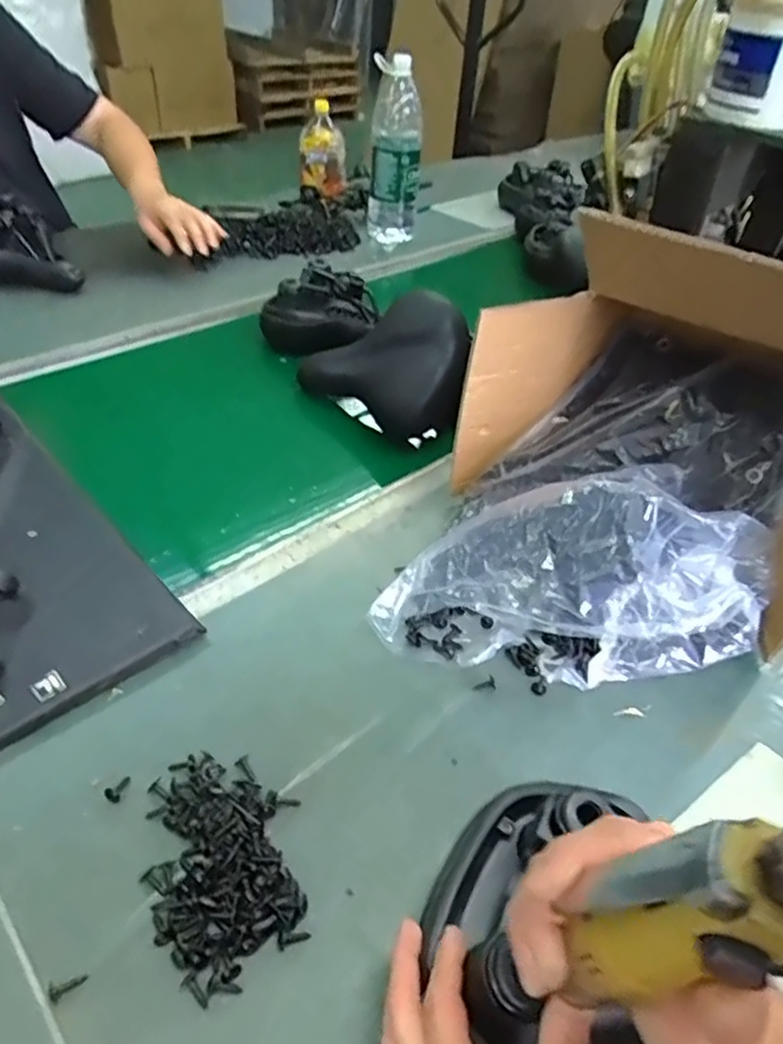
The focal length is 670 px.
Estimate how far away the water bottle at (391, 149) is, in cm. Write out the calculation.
Edges: (400, 52), (391, 247)
Real size ≈ 39.5 cm
Size in pixels = √((400 - 391)² + (247 - 52)²) = 195 px
Depth = focal length × real size / size in pixels = 670 × 39.5 / 195 = 135.7 cm
